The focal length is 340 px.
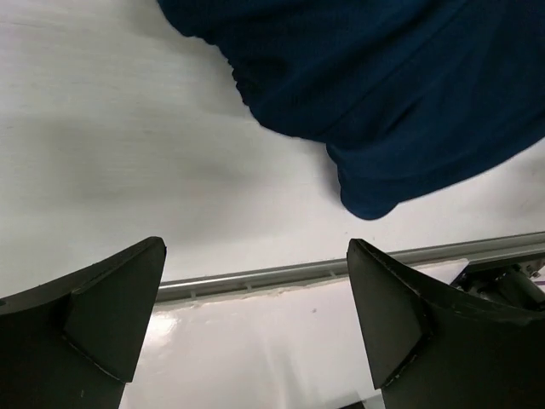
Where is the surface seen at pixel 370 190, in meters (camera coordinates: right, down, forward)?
(0.069, -0.011, 0.222)

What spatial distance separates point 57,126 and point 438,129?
0.665 ft

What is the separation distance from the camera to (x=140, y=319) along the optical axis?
0.125m

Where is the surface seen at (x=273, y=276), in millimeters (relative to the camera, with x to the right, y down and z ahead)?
(7, 63, 308)

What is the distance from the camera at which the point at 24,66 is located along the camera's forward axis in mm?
138

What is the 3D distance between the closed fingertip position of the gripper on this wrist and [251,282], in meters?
0.162

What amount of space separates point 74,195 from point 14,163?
0.032 meters

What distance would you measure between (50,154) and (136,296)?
96 mm

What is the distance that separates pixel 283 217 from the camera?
0.256m

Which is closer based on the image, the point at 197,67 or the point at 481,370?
the point at 481,370

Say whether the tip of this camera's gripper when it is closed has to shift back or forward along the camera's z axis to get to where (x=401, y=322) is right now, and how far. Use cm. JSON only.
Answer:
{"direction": "back", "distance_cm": 6.0}

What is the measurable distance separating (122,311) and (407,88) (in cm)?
15.7

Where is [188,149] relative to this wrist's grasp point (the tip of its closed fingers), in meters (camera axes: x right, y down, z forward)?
(-0.039, -0.050, 0.041)

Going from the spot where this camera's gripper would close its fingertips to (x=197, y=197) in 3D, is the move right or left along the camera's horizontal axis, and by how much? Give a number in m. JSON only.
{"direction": "left", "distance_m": 0.039}

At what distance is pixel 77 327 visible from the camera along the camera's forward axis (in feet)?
0.277

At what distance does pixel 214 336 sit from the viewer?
0.333m

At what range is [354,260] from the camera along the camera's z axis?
0.138m

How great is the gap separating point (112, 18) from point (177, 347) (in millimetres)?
285

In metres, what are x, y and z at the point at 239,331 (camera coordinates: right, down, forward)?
(-0.027, 0.128, 0.344)

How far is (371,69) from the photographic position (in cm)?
14.6

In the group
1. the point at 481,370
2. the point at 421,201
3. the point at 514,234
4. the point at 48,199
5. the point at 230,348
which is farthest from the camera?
the point at 514,234

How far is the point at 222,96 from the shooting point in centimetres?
17.5

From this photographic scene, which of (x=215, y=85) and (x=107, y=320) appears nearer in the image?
(x=107, y=320)

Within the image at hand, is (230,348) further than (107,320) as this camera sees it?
Yes

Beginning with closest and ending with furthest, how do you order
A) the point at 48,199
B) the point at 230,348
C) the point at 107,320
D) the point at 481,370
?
the point at 481,370 < the point at 107,320 < the point at 48,199 < the point at 230,348

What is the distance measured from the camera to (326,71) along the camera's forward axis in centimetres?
14.5
